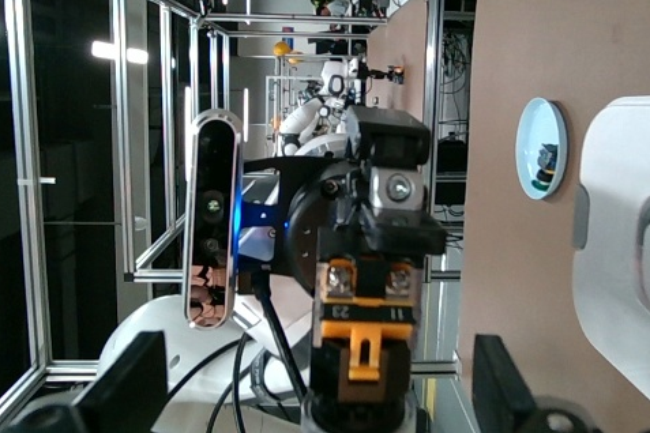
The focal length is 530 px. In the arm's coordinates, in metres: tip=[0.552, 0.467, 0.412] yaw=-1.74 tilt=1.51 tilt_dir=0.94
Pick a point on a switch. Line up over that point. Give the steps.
Switch: pixel (364, 349)
Where the gripper would land: right of the image
Gap right in the image ≈ -0.043 m
Gap up in the image ≈ -0.001 m
Image right, in the arm's axes = (cos(yaw), sin(yaw)) = (cos(-1.74), sin(-1.74)) = (-0.168, -0.986)
Image up, in the arm's axes = (-sin(yaw), cos(yaw)) = (0.986, -0.168)
Move = gap right × image right + gap up × image up = -0.043 × (-0.168, -0.986) + (-0.001) × (0.986, -0.168) = (0.006, 0.043) m
Goal = tip + move = (0.552, 0.467) + (0.006, 0.043) = (0.558, 0.510) m
Distance to move = √(0.006² + 0.043²) = 0.043 m
Lined up already (within 0.02 m)? 0.043 ≥ 0.02, so no
